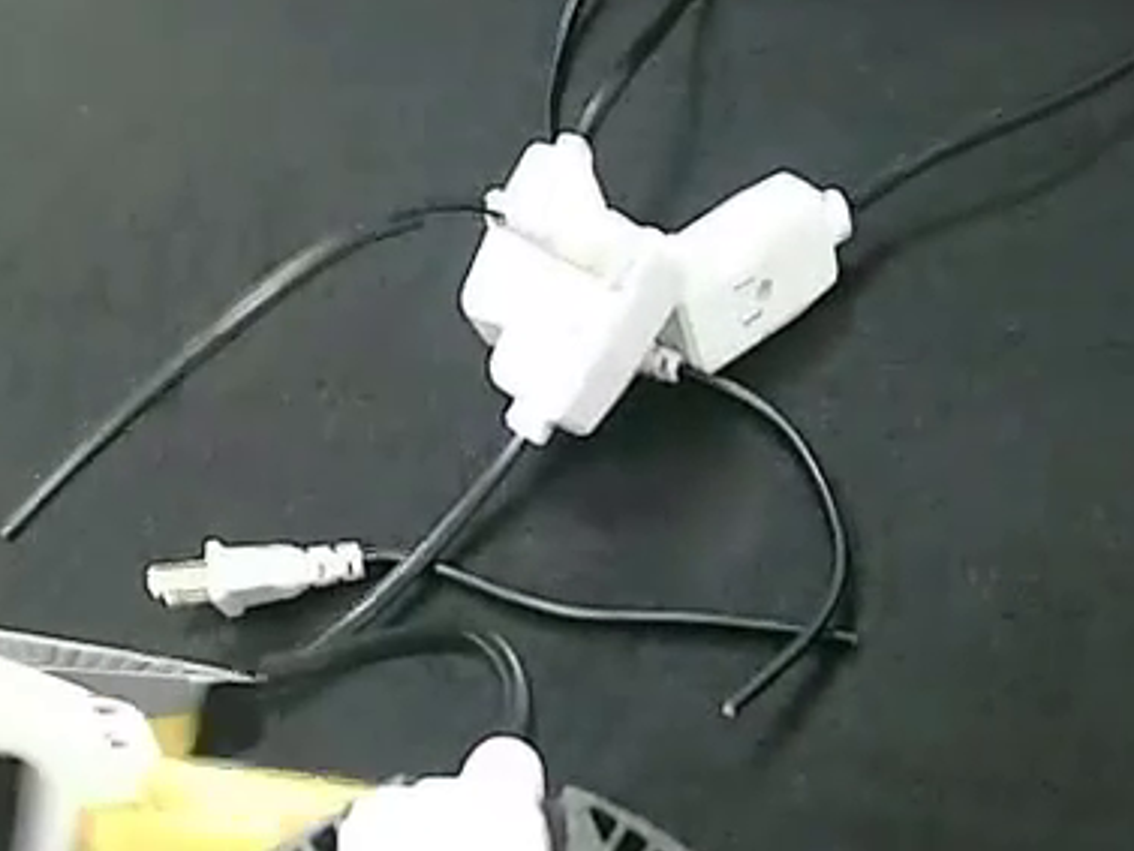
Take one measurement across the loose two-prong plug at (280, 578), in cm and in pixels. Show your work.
Actual span ≈ 5.2 cm
Endpoints: (145, 575), (356, 580)
Apparent span = √((356 - 145)² + (580 - 575)²) = 211 px
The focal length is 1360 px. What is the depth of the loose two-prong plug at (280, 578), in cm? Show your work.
Depth = focal length × actual span / apparent span = 1360 × 5.2 / 211 = 33.5 cm
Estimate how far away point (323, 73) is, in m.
0.463
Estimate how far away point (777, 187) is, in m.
0.344
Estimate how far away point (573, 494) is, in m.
0.346
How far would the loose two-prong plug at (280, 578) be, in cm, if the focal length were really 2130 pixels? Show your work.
Depth = focal length × actual span / apparent span = 2130 × 5.2 / 211 = 52.5 cm
